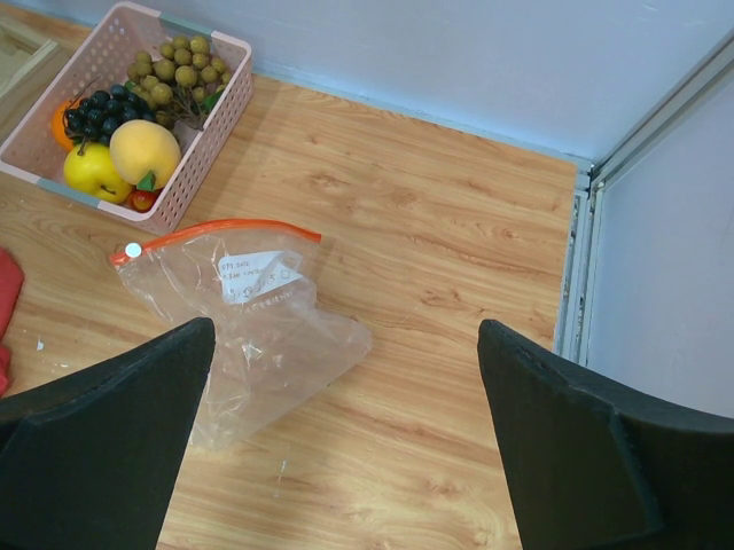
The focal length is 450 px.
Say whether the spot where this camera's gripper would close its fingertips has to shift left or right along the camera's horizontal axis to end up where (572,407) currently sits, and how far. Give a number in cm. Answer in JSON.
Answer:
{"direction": "right", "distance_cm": 4.6}

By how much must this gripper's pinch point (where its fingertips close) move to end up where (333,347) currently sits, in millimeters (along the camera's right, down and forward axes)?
(-28, 66, 357)

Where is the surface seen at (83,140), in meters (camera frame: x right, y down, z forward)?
(-0.345, -0.162, 0.543)

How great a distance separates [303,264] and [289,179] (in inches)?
6.79

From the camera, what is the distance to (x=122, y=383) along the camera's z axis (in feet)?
0.31

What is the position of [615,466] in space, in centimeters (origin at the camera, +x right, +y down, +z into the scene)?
(4.0, 3.1, 7.0)

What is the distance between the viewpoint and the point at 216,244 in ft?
1.57

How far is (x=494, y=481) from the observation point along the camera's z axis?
526 mm

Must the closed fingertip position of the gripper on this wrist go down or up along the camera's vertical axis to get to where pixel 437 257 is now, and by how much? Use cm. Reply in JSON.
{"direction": "up", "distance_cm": 4.0}

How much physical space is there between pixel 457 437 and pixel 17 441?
1.747 ft

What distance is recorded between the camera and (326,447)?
52.6 centimetres

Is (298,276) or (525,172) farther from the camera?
(525,172)

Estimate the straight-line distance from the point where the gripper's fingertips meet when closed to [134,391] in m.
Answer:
0.07

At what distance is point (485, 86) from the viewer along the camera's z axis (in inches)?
25.00

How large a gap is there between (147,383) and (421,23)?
1.948 ft

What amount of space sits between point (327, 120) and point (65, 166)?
1.170 feet

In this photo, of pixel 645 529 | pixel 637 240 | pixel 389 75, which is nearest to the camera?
pixel 645 529

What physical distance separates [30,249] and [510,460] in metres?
0.67

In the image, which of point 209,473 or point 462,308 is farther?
point 462,308

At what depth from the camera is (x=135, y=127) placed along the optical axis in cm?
52.4

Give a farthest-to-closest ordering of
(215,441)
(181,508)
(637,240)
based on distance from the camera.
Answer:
(637,240) > (181,508) > (215,441)

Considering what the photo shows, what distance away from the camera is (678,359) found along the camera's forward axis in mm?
456

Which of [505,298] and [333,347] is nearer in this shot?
[333,347]

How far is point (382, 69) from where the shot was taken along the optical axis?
2.148 feet

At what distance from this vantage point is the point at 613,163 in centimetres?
67.6

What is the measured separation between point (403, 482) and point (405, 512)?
0.103ft

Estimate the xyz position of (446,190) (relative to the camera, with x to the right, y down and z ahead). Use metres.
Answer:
(0.122, -0.120, 0.657)
